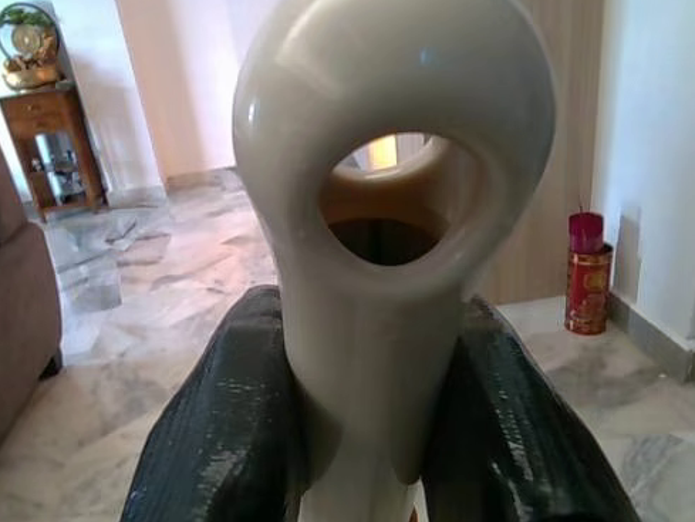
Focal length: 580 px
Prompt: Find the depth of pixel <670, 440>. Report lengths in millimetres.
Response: 1160 millimetres.

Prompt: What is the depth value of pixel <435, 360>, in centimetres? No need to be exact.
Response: 7 centimetres.

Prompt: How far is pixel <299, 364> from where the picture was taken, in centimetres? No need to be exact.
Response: 7 centimetres.

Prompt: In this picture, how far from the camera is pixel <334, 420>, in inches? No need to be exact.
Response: 3 inches.

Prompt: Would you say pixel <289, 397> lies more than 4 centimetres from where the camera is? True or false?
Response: True.

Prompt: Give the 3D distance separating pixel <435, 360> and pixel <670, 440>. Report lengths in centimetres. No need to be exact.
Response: 130 centimetres.

